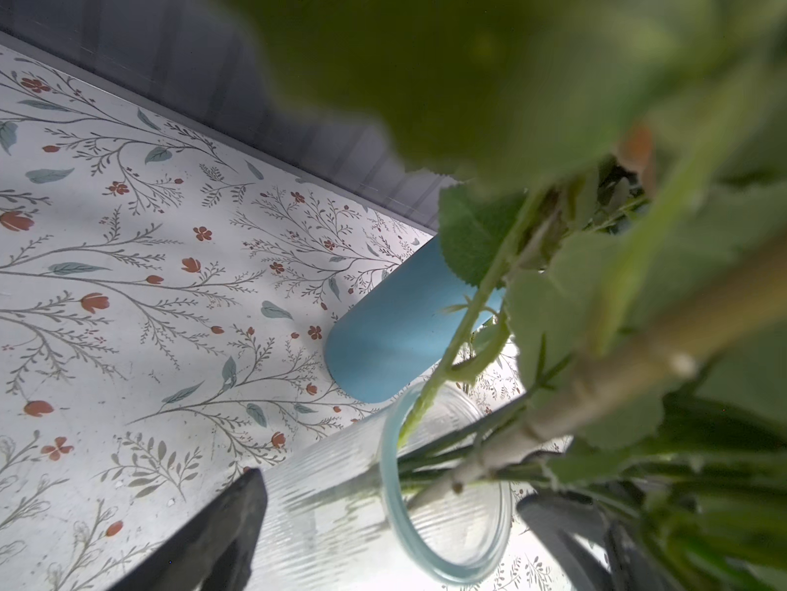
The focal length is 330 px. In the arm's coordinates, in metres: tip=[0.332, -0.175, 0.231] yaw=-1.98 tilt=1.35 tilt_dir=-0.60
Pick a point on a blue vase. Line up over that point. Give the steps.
Blue vase: pixel (395, 328)
Where the gripper would land: below the image
Error right in the image ≈ 0.054 m
Error up in the image ≈ 0.157 m
Image right, in the arm's axes = (cos(yaw), sin(yaw)) = (cos(-1.98), sin(-1.98)) = (-0.398, -0.917)
Image up, in the arm's axes = (-sin(yaw), cos(yaw)) = (0.917, -0.398)
Move = error right × image right + error up × image up = 0.054 × (-0.398, -0.917) + 0.157 × (0.917, -0.398) = (0.122, -0.112) m
Goal = tip + move = (0.332, -0.175) + (0.122, -0.112) = (0.454, -0.287) m
Length of the move = √(0.122² + (-0.112)²) = 0.166 m
Lined up already (within 0.02 m)? 0.166 ≥ 0.02, so no
